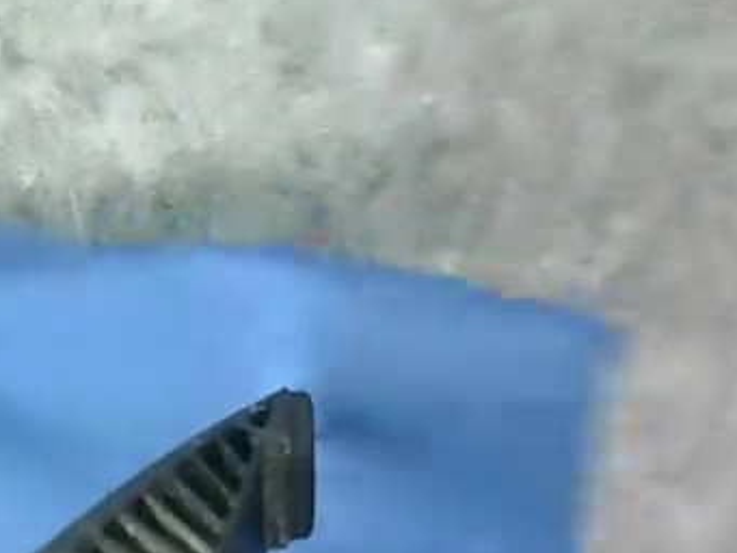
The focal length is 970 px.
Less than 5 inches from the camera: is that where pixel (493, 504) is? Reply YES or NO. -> NO
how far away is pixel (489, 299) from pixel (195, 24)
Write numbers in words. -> Three inches
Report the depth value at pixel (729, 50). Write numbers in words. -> Six inches
